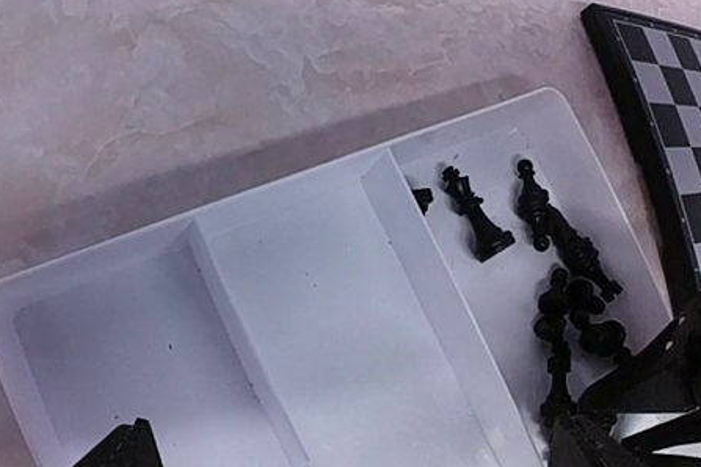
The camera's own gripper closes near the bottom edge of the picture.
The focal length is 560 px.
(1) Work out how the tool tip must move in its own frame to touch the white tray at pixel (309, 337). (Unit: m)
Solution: 0.015 m to the left, 0.062 m down, 0.102 m forward
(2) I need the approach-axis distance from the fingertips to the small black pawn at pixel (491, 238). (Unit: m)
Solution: 0.146 m
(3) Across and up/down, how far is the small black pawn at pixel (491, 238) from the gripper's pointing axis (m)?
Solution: 0.066 m to the right, 0.044 m down
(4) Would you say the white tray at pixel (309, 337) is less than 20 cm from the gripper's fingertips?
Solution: yes
